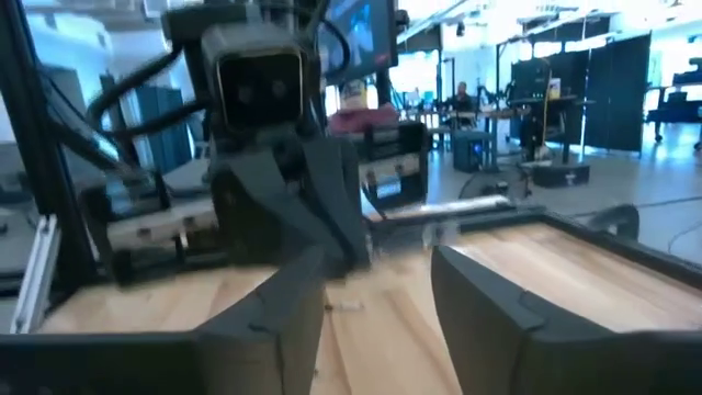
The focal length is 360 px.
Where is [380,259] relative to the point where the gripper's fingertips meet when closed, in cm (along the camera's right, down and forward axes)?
(3.5, 6.6, 39.6)

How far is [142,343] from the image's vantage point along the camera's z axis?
34 mm

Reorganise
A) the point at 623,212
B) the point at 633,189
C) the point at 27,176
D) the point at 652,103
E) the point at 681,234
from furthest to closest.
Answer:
the point at 652,103 > the point at 633,189 > the point at 681,234 > the point at 623,212 > the point at 27,176

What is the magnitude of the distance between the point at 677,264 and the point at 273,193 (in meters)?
0.47

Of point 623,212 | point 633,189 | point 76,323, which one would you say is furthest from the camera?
point 633,189

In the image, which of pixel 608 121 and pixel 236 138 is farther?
pixel 608 121

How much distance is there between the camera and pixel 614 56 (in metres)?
4.00

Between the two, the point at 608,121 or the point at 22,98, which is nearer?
the point at 22,98

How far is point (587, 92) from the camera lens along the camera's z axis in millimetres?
4163

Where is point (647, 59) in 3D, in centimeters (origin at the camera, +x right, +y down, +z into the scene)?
(328.2, -153.0, 385.1)

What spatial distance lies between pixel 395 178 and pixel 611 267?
0.37 meters

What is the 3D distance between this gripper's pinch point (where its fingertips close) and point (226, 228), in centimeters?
9.8

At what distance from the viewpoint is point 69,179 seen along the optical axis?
46.6cm

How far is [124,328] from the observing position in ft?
1.27

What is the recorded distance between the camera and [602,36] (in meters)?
4.23

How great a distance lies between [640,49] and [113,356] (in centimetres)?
531.8

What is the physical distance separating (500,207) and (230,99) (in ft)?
1.87

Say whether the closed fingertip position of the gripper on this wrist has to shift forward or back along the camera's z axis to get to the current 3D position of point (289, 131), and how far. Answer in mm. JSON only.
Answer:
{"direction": "forward", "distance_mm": 91}

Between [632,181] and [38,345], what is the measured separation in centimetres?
462.5

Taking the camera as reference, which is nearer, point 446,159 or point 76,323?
point 76,323

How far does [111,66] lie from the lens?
412.7 centimetres

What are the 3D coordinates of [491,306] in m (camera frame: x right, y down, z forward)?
(0.029, 0.022, 0.072)

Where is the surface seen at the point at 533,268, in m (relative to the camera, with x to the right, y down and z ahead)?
(0.235, 0.087, 0.446)

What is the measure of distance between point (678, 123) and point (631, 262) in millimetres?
5121

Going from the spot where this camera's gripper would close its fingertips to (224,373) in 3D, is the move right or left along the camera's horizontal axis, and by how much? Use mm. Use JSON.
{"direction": "left", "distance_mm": 23}

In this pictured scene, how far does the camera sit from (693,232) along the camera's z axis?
242.2 cm

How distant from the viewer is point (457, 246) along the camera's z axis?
532mm
